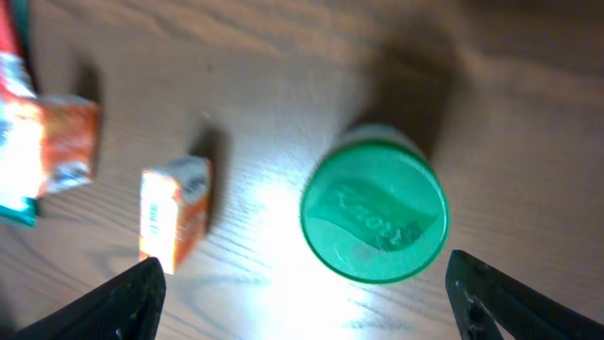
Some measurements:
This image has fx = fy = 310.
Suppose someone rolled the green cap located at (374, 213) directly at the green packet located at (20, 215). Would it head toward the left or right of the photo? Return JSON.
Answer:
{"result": "left"}
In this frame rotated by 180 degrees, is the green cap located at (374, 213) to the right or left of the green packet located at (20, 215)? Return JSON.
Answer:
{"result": "left"}
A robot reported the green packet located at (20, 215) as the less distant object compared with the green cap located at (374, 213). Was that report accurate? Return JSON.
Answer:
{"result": "no"}
